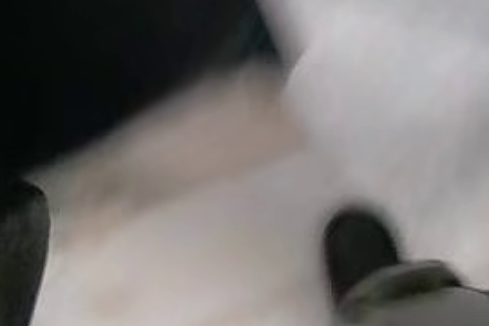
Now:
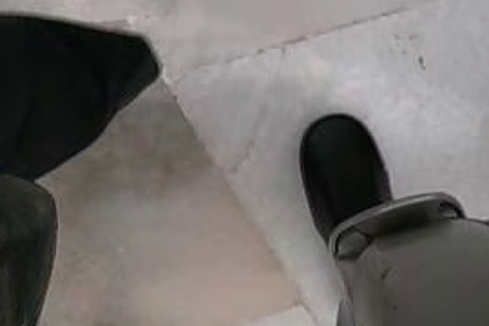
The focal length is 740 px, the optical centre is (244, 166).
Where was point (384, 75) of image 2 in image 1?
out of view
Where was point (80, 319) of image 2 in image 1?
[77, 172]
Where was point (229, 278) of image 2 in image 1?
[231, 120]
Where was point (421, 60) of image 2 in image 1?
out of view
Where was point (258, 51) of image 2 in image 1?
out of view
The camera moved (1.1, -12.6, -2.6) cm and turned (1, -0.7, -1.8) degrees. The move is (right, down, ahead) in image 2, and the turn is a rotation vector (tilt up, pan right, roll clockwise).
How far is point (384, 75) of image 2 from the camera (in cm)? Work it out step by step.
Same point in image 1: out of view, so can't triangulate
Depth ≈ 62.6 cm
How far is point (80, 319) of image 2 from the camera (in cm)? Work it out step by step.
Same point in image 1: (77, 172)
Lens distortion: small
Without the rotation = (77, 172) rotated by (-1, 0.7, 1.8) degrees = (86, 180)
Disparity in y = 180 − 319 = -139 px
Pixels from centre = 180 − 166 = 14 px
Depth = (focal length × move down − pixels from centre × move ahead) / disparity = (740 × (-12.6) − 14 × (-2.6)) / (-139) = (-9324 − (-36.4)) / (-139) = -9287.6 / (-139) = 66.8 cm
